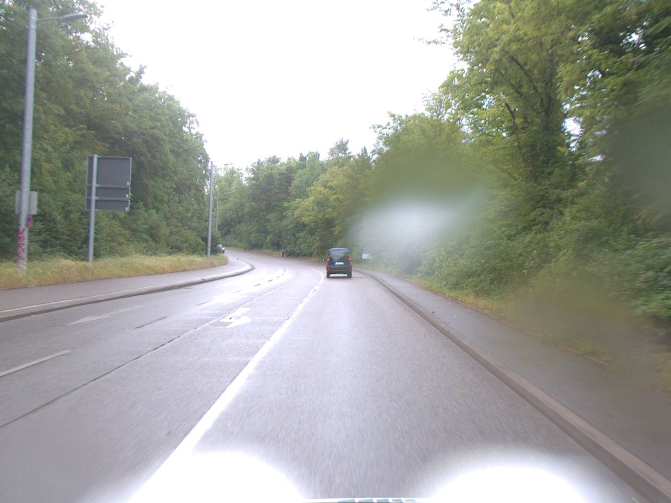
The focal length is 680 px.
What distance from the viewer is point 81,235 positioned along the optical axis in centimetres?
3143

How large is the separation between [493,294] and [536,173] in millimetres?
4452

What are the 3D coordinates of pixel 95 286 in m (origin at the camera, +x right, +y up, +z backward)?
(-8.87, -1.23, -25.38)

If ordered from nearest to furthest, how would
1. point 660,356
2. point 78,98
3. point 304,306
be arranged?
1. point 660,356
2. point 304,306
3. point 78,98

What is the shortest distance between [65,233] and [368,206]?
49985 mm

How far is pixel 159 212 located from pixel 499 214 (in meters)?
35.1

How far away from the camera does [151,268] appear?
3713cm

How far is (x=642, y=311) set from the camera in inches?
379

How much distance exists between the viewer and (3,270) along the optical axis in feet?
69.4

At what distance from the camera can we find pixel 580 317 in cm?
1065

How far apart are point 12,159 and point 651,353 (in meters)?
26.3

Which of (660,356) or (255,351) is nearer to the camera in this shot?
(660,356)

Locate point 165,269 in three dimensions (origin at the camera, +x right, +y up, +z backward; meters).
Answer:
(-9.66, -0.98, -38.75)

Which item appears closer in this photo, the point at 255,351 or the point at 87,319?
the point at 255,351

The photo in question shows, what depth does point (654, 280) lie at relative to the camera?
10140 mm

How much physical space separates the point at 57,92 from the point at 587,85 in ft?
93.8

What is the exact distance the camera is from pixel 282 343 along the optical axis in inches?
447

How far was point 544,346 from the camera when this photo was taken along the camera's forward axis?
10.4m

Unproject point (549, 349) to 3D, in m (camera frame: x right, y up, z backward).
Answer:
(3.14, -1.38, -9.87)

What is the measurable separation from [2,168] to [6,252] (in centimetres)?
425

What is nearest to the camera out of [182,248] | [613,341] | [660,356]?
[660,356]

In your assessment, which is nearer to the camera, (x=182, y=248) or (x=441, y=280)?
(x=441, y=280)

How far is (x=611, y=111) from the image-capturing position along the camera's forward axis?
1330cm
